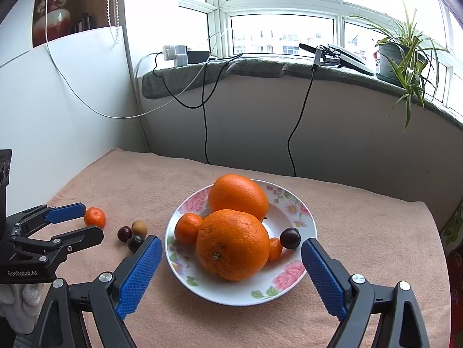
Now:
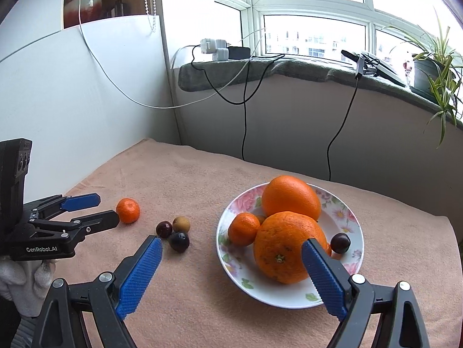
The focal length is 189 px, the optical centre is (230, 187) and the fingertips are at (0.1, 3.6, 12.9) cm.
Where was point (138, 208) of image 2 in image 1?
[104, 216]
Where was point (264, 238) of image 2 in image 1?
[201, 236]
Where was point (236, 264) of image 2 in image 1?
[183, 263]
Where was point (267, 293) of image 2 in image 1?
[213, 290]
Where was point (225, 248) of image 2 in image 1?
[173, 248]
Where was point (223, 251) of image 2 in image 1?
[171, 251]
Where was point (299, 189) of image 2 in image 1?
[241, 186]
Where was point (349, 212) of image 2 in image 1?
[302, 206]
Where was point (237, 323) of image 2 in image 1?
[188, 320]
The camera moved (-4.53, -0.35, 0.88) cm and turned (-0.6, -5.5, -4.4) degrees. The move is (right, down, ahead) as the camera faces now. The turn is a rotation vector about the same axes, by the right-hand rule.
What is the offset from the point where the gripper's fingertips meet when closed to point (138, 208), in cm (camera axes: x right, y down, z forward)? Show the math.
Match in image 1: (104, 216)
Lens distortion: too large to triangulate
Depth by eye ~ 27.8 cm
Right of the camera ~ -14.8 cm
Down from the camera ~ 3.3 cm
Offset = (right, down, depth) - fingertips = (-14.8, 3.3, 27.8) - (0.1, 3.6, 12.9) = (-14.9, -0.3, 14.9) cm
Would the fingertips close on that exact spot? no
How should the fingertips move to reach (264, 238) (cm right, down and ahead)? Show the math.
Match in image 1: (201, 236)
Lens distortion: small
Without the rotation = (201, 236) rotated by (0.6, 5.5, 4.4) degrees = (216, 232)
Disparity in x = 216 - 264 = -48 px
Pixels from centre = 216 - 230 = -14 px
Depth = (focal length * move right - pixels from centre * move ahead) / disparity = (189 * (-4.53) - (-14) * 0.88) / (-48) = (-856.17 - (-12.32)) / (-48) = -843.85 / (-48) = 17.6 cm
Right of the camera ~ 3.3 cm
Down from the camera ~ 4.9 cm
Offset = (right, down, depth) - fingertips = (3.3, 4.9, 17.6) - (0.1, 3.6, 12.9) = (3.2, 1.3, 4.7) cm
Would the fingertips close on that exact spot? no
